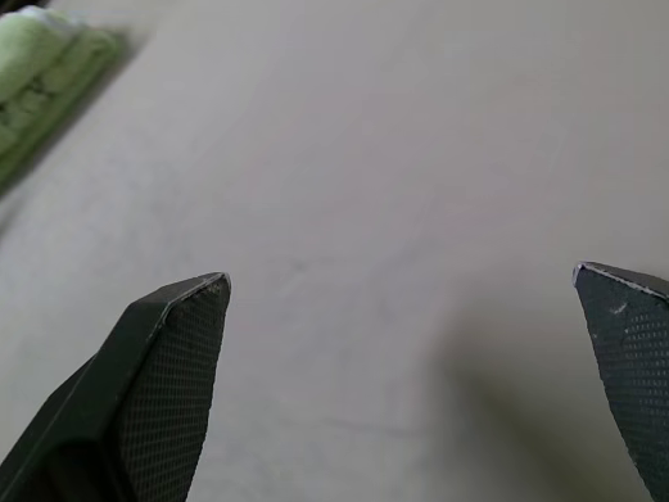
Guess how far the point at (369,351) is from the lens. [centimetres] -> Approximately 12.5 cm.
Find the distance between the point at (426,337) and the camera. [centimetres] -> Approximately 11.8 cm.
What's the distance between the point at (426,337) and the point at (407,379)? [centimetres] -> Approximately 1.1 cm.
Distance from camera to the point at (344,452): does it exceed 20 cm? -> No.
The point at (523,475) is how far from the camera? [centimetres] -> Approximately 9.2 cm.
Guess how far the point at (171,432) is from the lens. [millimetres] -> Approximately 71 mm.
